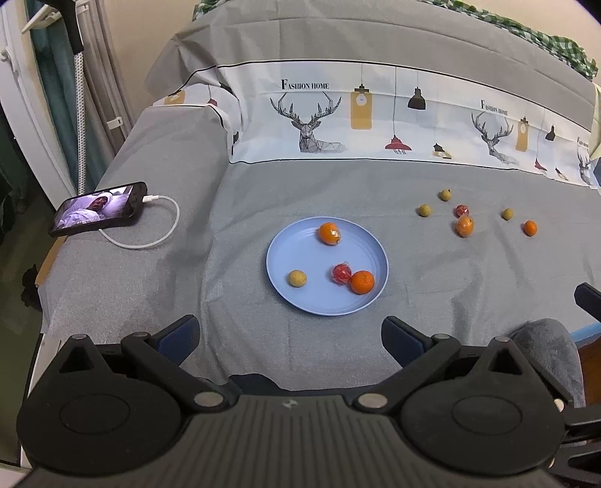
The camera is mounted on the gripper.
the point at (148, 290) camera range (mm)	291
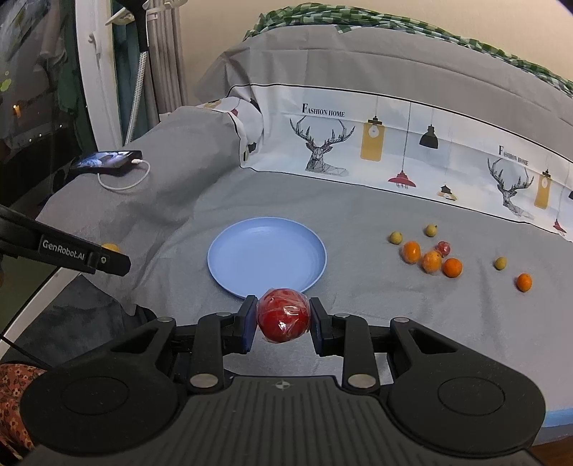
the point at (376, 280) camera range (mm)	429
